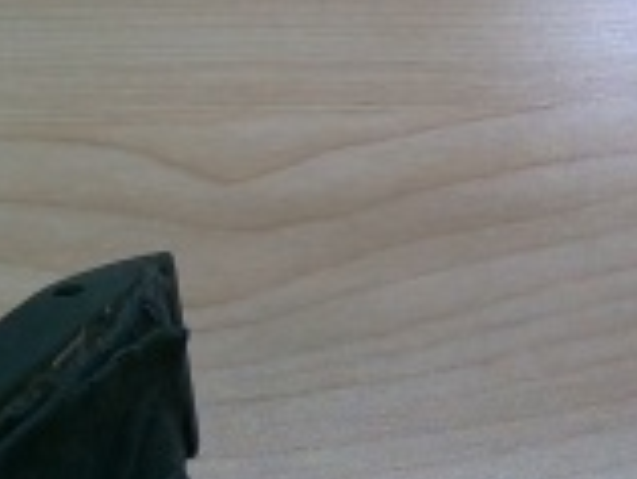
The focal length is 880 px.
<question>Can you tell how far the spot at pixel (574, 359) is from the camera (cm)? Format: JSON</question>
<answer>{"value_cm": 12.4}</answer>
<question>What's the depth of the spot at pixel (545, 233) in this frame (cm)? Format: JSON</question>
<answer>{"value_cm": 13.9}</answer>
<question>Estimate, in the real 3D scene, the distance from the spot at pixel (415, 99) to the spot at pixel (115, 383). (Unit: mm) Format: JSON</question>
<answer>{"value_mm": 98}</answer>
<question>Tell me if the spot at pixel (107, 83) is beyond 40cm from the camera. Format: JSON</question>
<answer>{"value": false}</answer>
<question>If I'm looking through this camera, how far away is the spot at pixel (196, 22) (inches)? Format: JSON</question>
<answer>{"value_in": 7.1}</answer>
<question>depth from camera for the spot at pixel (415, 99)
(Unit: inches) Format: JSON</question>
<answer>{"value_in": 6.4}</answer>
